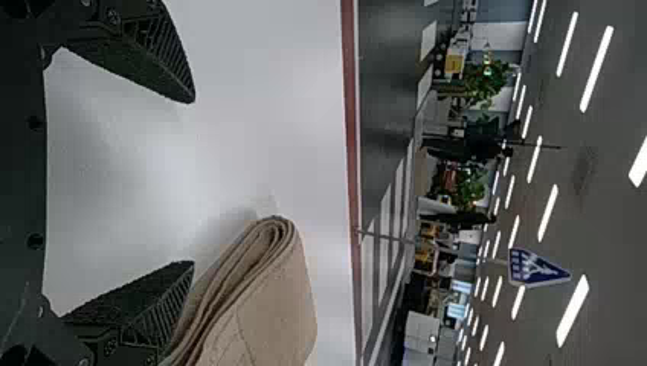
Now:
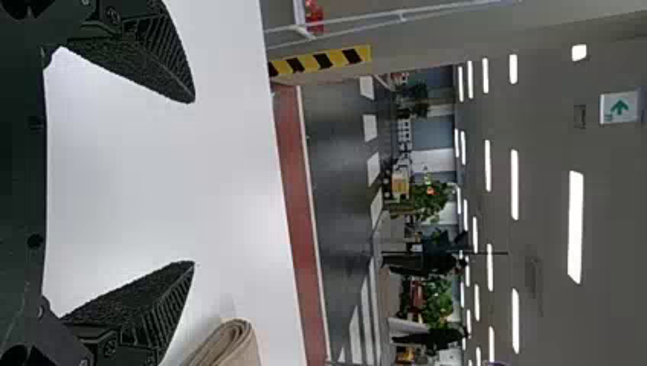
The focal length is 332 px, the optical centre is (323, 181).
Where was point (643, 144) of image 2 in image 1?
out of view
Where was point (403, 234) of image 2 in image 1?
[447, 117]
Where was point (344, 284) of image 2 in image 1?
[381, 162]
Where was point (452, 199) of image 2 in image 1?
[510, 83]
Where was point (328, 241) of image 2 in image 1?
[370, 119]
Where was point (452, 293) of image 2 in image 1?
[486, 181]
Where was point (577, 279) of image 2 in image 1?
[637, 183]
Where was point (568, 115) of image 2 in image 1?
out of view
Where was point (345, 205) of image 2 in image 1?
[392, 80]
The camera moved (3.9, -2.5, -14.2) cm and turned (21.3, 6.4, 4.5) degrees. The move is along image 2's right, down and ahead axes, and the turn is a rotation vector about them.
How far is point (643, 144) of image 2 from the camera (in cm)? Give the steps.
Same point in image 1: out of view, so can't triangulate
Depth by eye ≈ 255.6 cm
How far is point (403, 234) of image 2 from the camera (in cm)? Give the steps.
Same point in image 1: (447, 117)
Lens distortion: small
Corrected for the turn = (447, 117) rotated by (-21.3, -6.4, -4.5) degrees = (405, 234)
Disparity in x = 405 − 403 = 2 px, too small to triangulate
Depth by eye ≈ 862.5 cm
